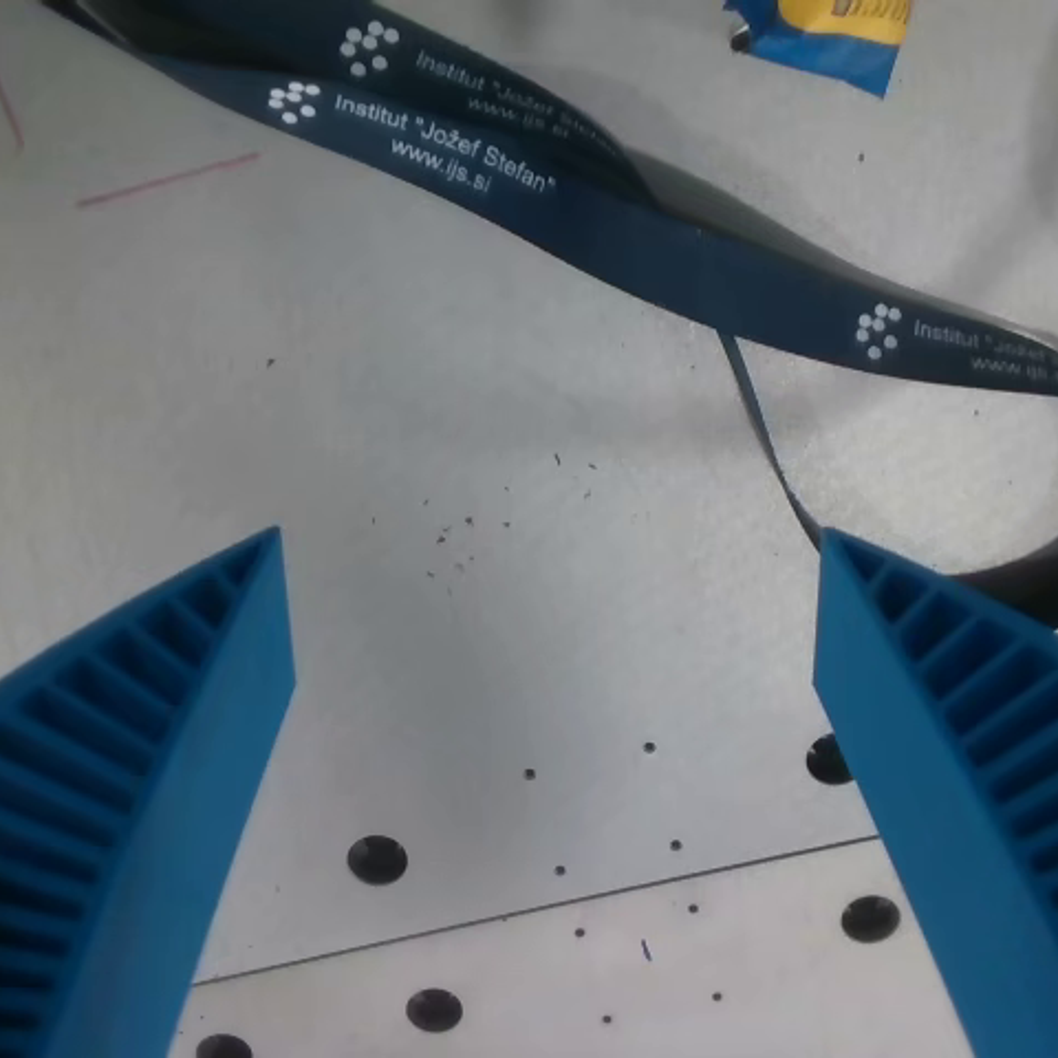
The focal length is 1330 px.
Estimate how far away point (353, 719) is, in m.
0.383
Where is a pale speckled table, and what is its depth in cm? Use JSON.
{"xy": [510, 662], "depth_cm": 37.6}
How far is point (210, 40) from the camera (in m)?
0.294
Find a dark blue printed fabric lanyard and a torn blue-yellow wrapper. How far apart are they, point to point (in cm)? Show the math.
Dark blue printed fabric lanyard: at (730, 232), depth ≈ 32.4 cm
Torn blue-yellow wrapper: at (818, 34), depth ≈ 28.9 cm
Difference across the image ≈ 3.7 cm
Depth difference = 32.4 − 28.9 = 3.5 cm
Straight-line distance = √(difference across the image² + depth difference²) = √(3.7² + 3.5²) = 5.1 cm
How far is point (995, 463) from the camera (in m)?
0.354
